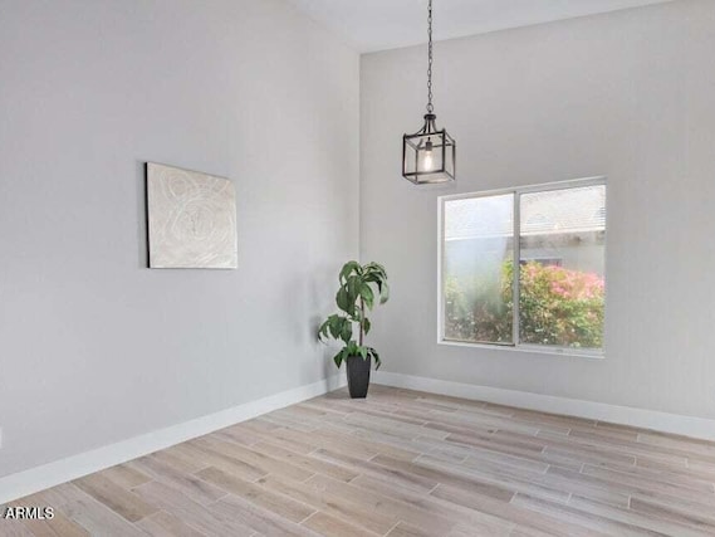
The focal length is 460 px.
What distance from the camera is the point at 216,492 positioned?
2.64m

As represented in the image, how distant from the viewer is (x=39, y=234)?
2.68m

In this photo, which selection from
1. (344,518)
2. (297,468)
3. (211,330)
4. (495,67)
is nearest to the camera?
(344,518)

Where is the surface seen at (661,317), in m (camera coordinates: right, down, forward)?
(2.46, 0.40, 3.65)

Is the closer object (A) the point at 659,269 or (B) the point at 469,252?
(A) the point at 659,269

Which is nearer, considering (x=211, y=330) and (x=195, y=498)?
(x=195, y=498)

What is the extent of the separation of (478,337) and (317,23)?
139 inches

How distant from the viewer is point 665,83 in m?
3.63

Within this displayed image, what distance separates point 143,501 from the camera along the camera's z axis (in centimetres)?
254

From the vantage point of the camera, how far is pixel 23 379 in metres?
2.62

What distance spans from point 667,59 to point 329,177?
313cm

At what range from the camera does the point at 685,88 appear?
3553 mm

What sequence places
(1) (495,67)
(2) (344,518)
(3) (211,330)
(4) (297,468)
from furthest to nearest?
1. (1) (495,67)
2. (3) (211,330)
3. (4) (297,468)
4. (2) (344,518)

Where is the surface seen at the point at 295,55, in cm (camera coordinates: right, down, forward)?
(-58, -202, 436)

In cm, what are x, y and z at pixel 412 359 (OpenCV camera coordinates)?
(60, 97, 491)

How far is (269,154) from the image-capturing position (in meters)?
4.13

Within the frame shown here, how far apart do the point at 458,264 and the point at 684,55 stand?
2.54 meters

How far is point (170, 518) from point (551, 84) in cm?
438

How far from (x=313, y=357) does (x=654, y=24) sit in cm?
418

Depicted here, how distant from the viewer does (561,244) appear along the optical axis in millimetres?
4164

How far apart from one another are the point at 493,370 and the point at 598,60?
293cm

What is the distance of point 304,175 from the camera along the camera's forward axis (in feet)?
14.9

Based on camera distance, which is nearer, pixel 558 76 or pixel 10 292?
pixel 10 292
